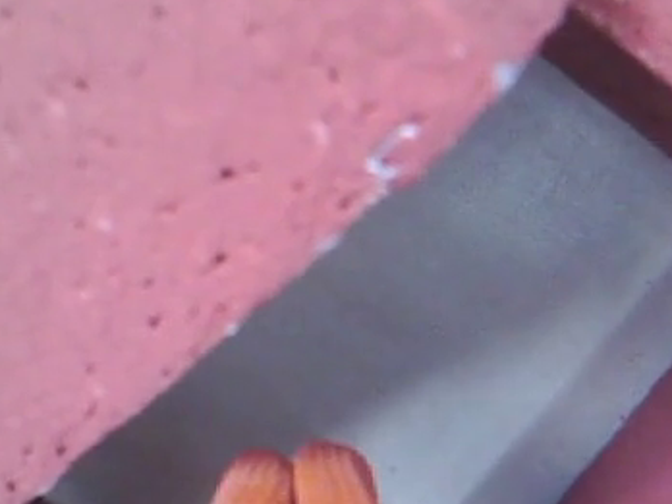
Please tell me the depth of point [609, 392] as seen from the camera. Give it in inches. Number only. 6.7
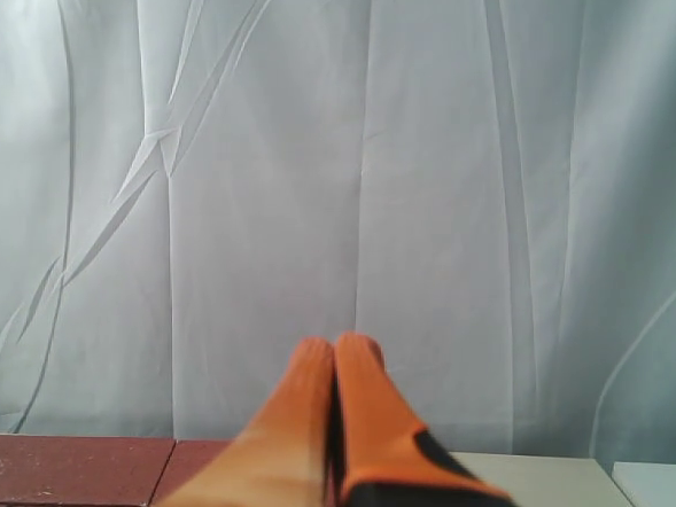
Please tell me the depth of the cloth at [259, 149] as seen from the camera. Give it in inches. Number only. 28.2
